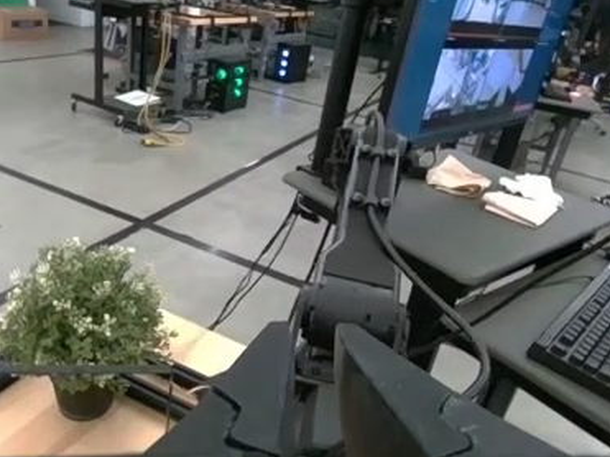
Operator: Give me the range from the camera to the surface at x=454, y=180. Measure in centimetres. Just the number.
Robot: 118.0
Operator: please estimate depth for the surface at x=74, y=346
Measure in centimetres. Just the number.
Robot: 52.0
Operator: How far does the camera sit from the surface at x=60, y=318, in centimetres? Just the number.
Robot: 51.7
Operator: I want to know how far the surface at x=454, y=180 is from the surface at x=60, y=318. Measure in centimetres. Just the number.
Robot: 89.5
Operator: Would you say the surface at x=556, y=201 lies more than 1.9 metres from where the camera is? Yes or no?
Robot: no
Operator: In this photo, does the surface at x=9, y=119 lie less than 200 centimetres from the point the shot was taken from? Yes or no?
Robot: no
